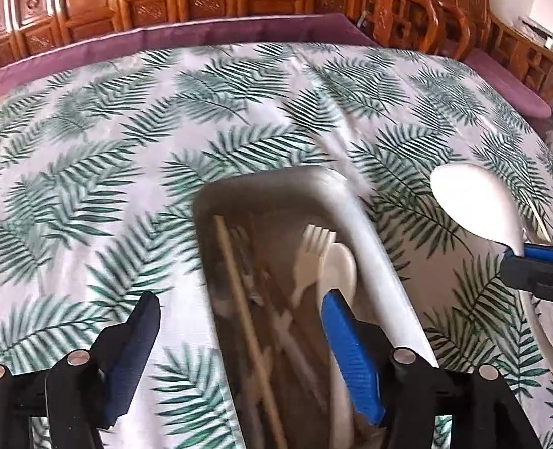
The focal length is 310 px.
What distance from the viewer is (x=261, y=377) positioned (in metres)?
0.189

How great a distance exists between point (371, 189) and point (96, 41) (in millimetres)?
1077

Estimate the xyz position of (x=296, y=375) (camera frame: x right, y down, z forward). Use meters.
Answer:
(0.016, 0.103, 0.194)

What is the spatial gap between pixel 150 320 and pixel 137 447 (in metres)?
0.137

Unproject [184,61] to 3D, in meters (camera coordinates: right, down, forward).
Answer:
(-0.150, -0.278, 0.456)

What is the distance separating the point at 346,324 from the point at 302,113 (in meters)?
0.333

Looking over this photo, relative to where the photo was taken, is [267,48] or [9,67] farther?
[9,67]

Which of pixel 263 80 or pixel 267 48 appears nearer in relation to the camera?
pixel 263 80

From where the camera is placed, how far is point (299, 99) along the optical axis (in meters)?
0.402

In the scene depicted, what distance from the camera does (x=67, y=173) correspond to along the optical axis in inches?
11.48

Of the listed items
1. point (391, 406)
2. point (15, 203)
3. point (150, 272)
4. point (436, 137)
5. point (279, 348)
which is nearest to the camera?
point (391, 406)

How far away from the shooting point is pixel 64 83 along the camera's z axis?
1.390ft

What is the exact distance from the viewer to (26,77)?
2.244ft

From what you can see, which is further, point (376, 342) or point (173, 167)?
point (173, 167)

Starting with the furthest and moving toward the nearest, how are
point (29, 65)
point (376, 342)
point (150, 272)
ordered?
point (29, 65), point (150, 272), point (376, 342)

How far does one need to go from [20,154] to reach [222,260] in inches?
13.40

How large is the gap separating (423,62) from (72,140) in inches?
26.13

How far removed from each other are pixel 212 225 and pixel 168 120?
0.201 meters

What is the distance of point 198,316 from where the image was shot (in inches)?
8.61

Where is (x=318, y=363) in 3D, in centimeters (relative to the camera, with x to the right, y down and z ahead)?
(3.1, 9.7, 19.9)

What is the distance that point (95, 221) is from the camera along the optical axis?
259 mm

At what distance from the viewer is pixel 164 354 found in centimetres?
19.8

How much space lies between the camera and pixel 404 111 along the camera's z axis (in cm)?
41.4
